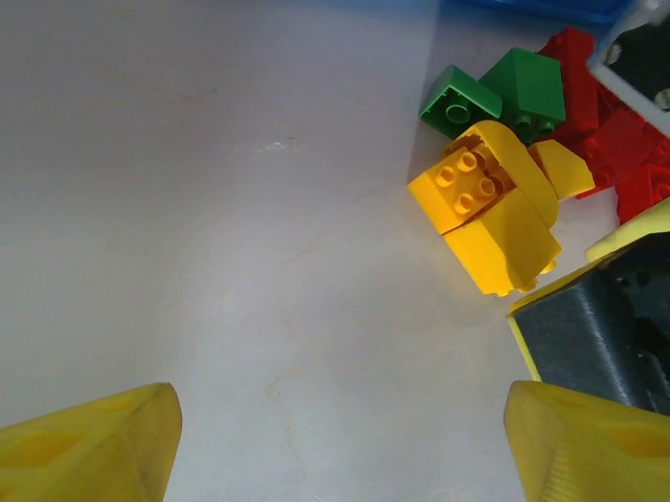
the point at (x=647, y=378) depth estimate - 0.117 m.
camera-to-point at (x=444, y=351) distance - 0.204 m.
closer one (the point at (x=400, y=105), the point at (x=418, y=405)) - The point at (x=418, y=405).
camera range to the point at (x=522, y=185) - 0.202 m.
spatial distance the point at (x=400, y=105) to the point at (x=307, y=154) - 0.065 m.
